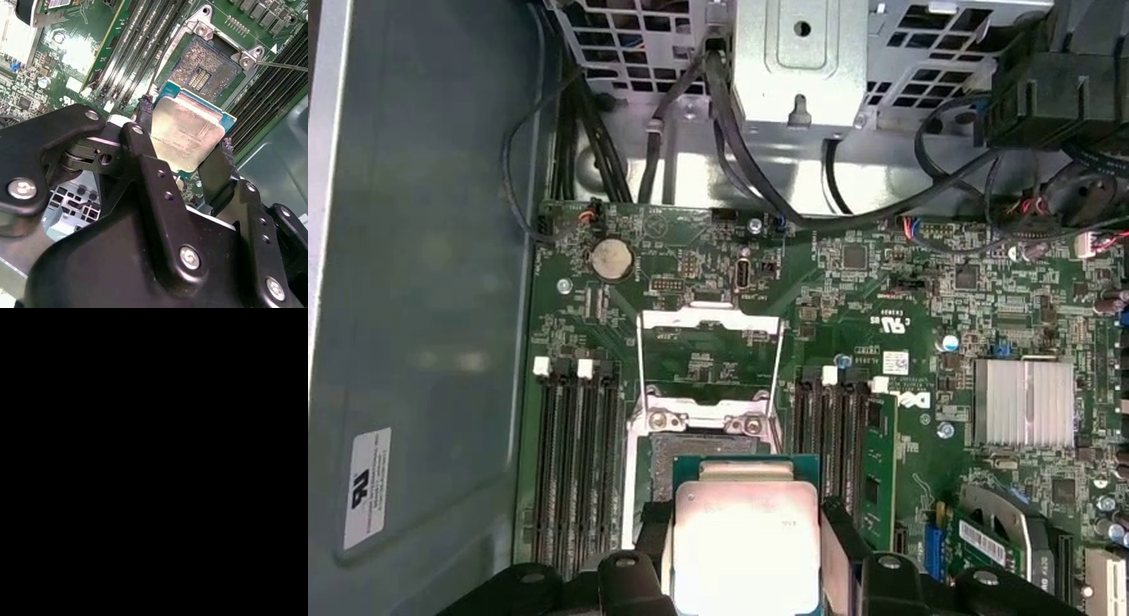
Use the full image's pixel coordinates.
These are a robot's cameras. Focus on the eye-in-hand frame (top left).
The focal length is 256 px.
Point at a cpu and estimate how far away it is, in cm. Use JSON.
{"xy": [191, 134], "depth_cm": 14.5}
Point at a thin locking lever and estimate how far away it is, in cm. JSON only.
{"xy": [290, 66], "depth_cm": 20.4}
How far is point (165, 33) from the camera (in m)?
0.208
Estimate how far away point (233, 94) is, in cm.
23.4
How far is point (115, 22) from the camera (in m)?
0.179
